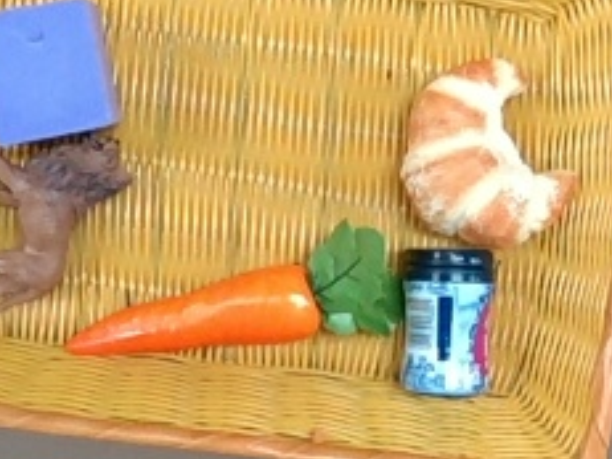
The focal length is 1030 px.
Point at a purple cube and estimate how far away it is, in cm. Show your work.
Position in the image: (41, 59)
Edge pixels: (30, 6), (56, 136)
Size in the image = √((56 − 30)² + (136 − 6)²) = 133 px
Actual size ≈ 6.2 cm
Depth = focal length × actual size ÷ size in the image = 1030 × 6.2 ÷ 133 = 48.0 cm
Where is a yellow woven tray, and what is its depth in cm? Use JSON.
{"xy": [282, 6], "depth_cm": 55.7}
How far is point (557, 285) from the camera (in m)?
0.571
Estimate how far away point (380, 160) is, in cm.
57.2
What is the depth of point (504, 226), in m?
0.540
